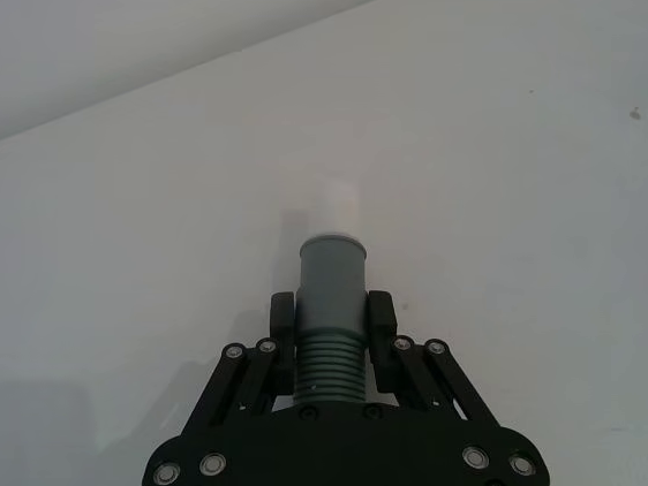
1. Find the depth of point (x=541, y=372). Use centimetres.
16.8
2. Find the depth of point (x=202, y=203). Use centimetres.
23.6
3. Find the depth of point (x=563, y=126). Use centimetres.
25.0
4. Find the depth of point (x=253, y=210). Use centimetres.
23.1
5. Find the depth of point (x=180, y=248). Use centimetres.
22.0
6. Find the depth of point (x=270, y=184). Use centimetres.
24.0
